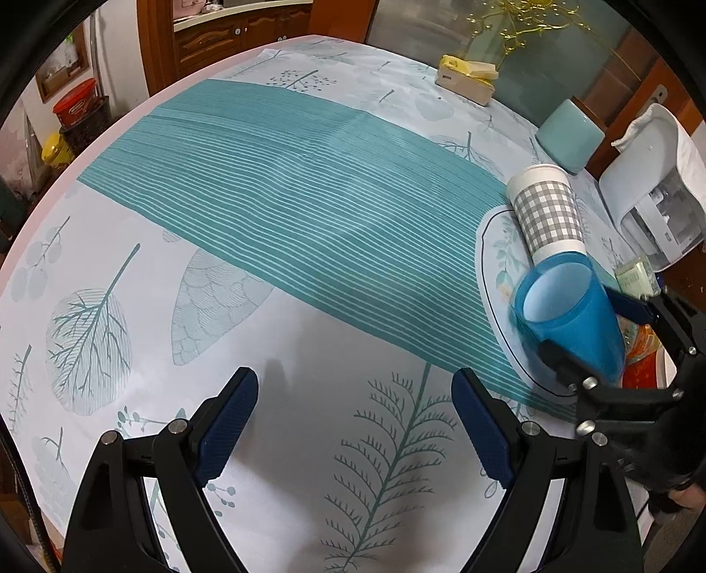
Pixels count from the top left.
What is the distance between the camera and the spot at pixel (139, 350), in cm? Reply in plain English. The distance between the lens and the spot at pixel (139, 350) is 11.9 cm.
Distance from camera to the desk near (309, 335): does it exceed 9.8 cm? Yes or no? Yes
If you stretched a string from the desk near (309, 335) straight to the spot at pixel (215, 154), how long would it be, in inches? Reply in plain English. Between the desk near (309, 335) and the spot at pixel (215, 154), the distance is 6.7 in.
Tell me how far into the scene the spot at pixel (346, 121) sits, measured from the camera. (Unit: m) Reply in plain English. The spot at pixel (346, 121) lies at roughly 0.231 m from the camera.
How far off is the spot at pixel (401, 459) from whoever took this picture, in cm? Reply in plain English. Relative to the camera, the spot at pixel (401, 459) sits at a depth of 12.7 cm.
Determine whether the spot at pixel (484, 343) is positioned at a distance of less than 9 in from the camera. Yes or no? Yes
